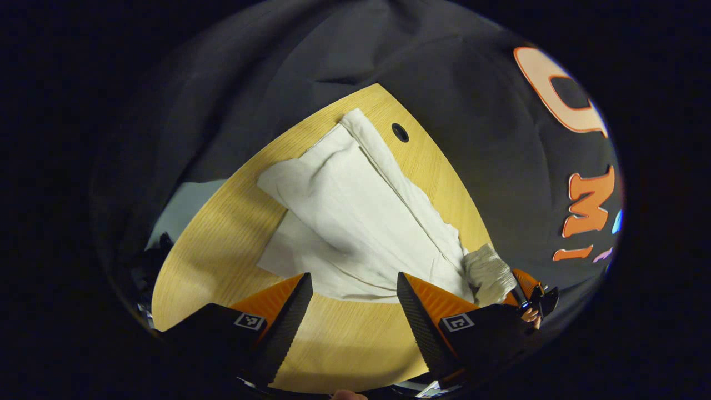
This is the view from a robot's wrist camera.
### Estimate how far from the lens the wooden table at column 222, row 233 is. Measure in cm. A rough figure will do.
13cm

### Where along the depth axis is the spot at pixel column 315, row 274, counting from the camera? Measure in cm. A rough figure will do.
18cm

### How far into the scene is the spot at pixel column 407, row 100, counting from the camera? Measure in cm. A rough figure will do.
40cm

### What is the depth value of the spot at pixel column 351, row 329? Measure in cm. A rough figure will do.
18cm

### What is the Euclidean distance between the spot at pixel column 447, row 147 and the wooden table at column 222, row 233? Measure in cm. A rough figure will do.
57cm

